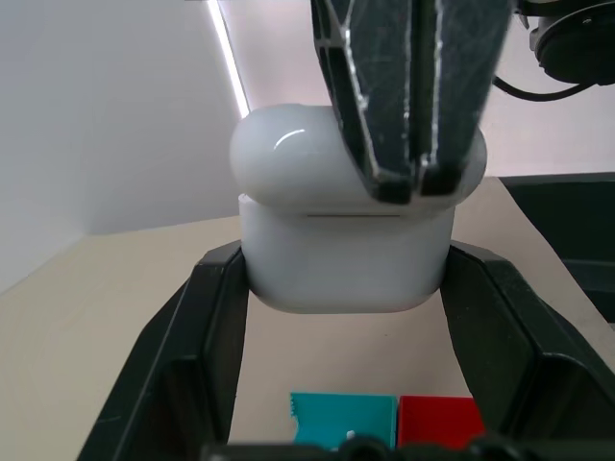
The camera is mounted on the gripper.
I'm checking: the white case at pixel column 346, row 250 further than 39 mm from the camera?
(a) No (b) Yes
(b) Yes

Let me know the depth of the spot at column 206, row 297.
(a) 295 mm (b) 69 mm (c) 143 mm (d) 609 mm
(b) 69 mm

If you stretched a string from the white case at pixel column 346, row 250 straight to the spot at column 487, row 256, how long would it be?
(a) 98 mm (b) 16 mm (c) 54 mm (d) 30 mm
(d) 30 mm

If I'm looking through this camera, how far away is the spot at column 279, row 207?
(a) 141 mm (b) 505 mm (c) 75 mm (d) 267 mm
(c) 75 mm

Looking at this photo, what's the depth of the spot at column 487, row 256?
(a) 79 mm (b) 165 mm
(a) 79 mm

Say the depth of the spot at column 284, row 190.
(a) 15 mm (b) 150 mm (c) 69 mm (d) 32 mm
(c) 69 mm

